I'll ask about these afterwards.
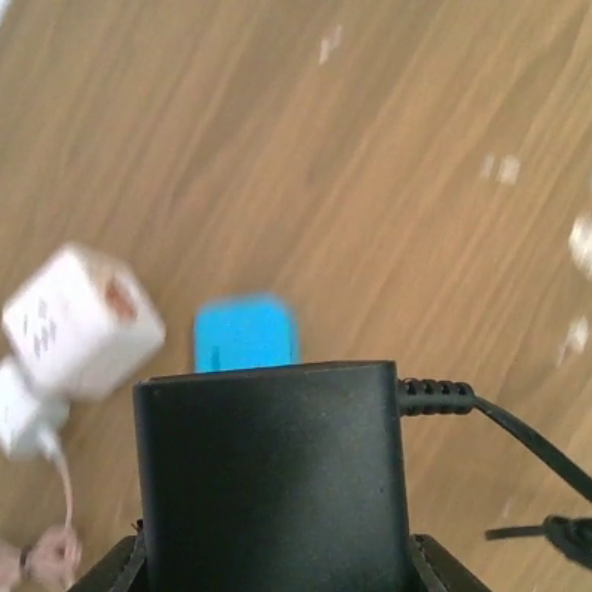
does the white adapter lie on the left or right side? Left.
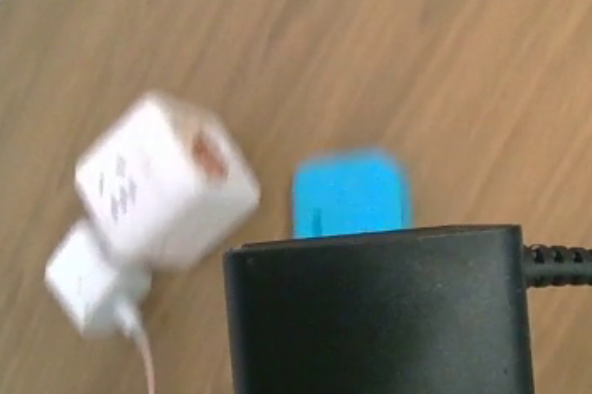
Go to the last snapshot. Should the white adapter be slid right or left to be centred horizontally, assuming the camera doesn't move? Right.
